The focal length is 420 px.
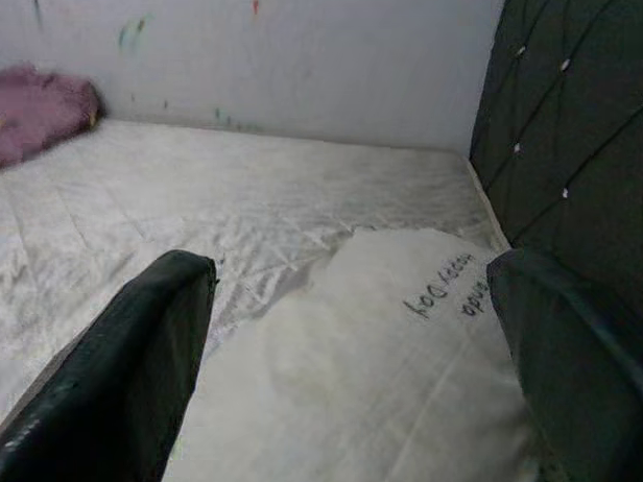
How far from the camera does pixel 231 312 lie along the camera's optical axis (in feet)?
2.131

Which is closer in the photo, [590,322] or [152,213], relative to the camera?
[590,322]

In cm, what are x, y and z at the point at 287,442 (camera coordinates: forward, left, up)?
(30.7, 2.4, -14.6)

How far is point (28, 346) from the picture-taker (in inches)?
22.48

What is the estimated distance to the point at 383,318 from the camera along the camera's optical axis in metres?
0.412

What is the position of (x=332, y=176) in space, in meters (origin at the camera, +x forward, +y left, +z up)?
(1.118, -0.030, 0.168)

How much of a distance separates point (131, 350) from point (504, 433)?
0.368 meters

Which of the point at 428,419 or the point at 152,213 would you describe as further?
the point at 152,213

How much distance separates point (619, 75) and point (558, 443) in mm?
632

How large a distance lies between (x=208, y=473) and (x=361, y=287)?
233 millimetres

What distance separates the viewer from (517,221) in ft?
2.712

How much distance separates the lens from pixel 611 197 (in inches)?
20.73

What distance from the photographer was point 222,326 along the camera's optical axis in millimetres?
622

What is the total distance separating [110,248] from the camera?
78.2 cm

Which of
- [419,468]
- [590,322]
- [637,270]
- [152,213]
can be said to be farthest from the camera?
[152,213]

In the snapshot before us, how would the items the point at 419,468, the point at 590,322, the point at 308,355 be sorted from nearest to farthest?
the point at 590,322, the point at 419,468, the point at 308,355

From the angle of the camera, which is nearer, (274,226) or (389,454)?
(389,454)

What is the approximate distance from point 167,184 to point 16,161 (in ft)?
1.405

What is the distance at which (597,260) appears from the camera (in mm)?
540

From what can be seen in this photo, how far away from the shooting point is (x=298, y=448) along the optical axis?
304 millimetres

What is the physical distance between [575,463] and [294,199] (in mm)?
934

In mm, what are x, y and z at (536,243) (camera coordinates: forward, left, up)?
(728, -370, -5)

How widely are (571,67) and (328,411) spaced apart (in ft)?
2.198
